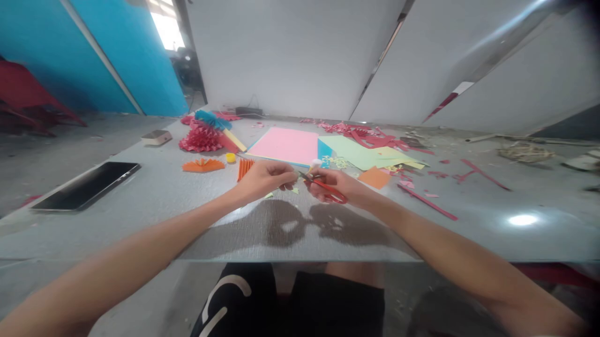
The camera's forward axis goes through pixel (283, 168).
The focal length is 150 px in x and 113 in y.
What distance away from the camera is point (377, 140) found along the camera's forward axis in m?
0.70

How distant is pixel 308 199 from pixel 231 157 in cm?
26.3

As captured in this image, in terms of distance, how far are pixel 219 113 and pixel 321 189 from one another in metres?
0.80

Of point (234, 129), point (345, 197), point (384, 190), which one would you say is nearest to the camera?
point (345, 197)

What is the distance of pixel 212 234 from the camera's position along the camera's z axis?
25.7 cm

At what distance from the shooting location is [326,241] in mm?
264

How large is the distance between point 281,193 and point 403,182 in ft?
1.21

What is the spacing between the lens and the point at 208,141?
1.559ft

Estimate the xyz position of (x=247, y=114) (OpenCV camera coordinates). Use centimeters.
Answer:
(-18.8, -37.9, 78.8)

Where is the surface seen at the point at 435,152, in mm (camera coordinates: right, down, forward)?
(675, -96, 661)

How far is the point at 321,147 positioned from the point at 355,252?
1.451ft

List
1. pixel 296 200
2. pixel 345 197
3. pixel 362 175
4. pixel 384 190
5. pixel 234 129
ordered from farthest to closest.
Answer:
pixel 234 129 → pixel 362 175 → pixel 384 190 → pixel 296 200 → pixel 345 197

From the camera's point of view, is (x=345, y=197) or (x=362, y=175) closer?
(x=345, y=197)

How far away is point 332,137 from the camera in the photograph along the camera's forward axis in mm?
675

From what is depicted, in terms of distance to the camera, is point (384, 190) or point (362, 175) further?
point (362, 175)

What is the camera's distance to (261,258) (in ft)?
0.76

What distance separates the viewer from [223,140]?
476 millimetres

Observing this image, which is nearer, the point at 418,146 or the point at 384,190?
the point at 384,190

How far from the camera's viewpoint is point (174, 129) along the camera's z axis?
0.61 meters

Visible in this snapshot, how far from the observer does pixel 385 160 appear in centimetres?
51.4

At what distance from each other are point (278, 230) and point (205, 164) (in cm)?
28.6

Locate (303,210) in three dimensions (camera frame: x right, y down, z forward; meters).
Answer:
(0.043, 0.118, 0.315)

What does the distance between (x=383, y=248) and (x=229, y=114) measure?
92.8 cm
